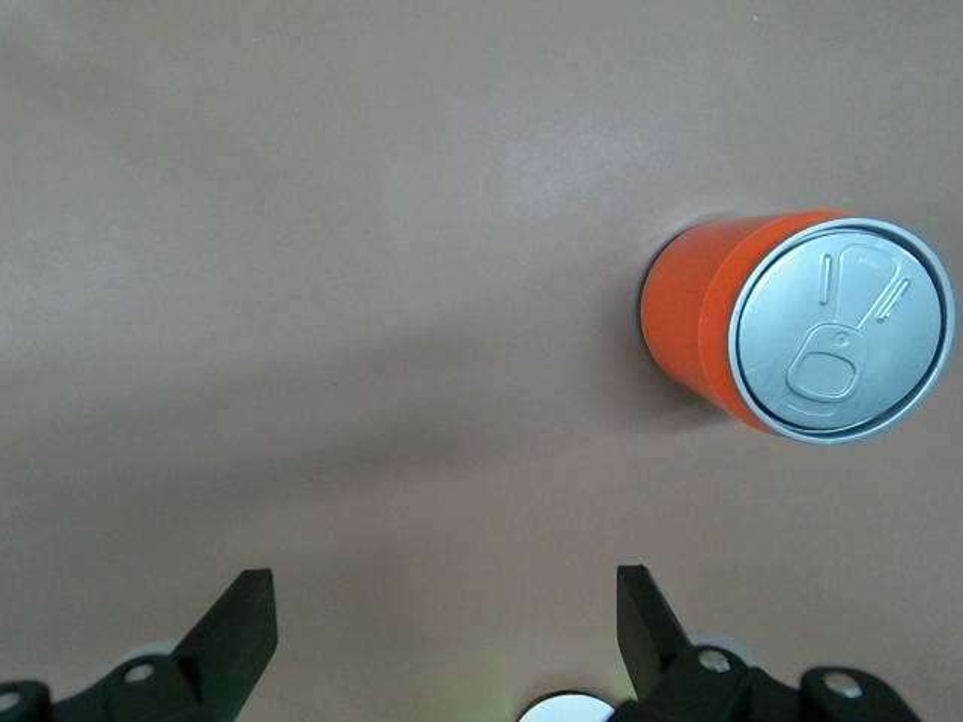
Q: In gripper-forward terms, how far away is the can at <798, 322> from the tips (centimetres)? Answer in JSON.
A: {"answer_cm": 25.9}
